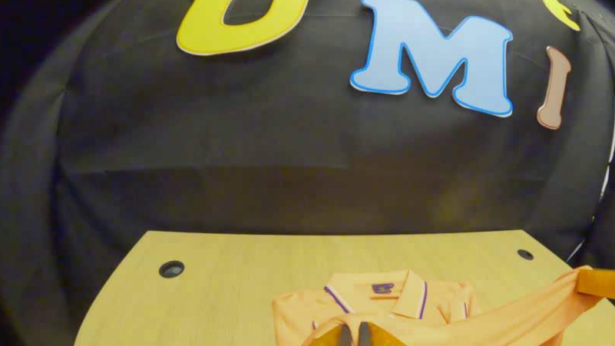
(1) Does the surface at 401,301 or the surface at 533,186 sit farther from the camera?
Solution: The surface at 533,186
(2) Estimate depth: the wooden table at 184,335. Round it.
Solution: 0.27 m
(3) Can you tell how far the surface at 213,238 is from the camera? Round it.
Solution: 0.57 m
